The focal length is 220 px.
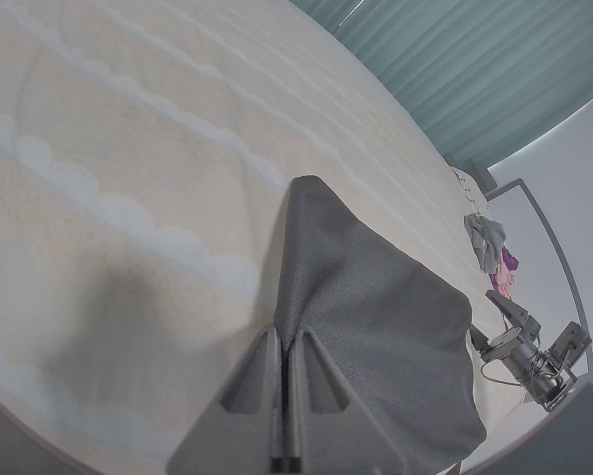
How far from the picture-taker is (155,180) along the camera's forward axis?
0.095m

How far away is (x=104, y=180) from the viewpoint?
7.8 cm

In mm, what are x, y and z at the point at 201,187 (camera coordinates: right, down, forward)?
(-51, -26, 111)

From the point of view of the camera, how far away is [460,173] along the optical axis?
1.320 meters

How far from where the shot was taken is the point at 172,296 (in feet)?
0.276

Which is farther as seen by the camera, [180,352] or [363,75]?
[363,75]

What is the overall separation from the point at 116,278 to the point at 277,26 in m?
0.533

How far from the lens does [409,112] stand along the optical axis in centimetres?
137.8

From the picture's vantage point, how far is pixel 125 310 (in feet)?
0.229

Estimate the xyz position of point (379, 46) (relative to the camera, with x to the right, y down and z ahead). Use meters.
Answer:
(0.552, -1.198, 1.057)

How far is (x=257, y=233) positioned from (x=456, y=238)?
563 mm

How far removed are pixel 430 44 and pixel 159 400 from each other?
1.796 m

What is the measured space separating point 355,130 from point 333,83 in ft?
0.451

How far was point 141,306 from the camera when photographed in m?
0.075

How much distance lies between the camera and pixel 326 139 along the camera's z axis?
0.224 m

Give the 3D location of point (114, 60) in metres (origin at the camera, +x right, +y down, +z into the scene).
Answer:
(-0.126, -0.120, 0.093)

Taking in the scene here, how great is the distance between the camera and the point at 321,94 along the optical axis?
28.2 cm

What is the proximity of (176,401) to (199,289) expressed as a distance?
4.8cm

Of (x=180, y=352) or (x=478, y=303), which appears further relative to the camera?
(x=478, y=303)

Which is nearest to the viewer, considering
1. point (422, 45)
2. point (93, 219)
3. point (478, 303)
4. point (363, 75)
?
point (93, 219)

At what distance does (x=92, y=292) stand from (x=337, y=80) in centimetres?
49.1

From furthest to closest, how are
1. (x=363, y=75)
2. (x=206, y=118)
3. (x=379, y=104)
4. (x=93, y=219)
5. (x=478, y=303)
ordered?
(x=363, y=75), (x=379, y=104), (x=478, y=303), (x=206, y=118), (x=93, y=219)

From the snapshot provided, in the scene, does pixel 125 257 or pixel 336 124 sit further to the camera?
pixel 336 124
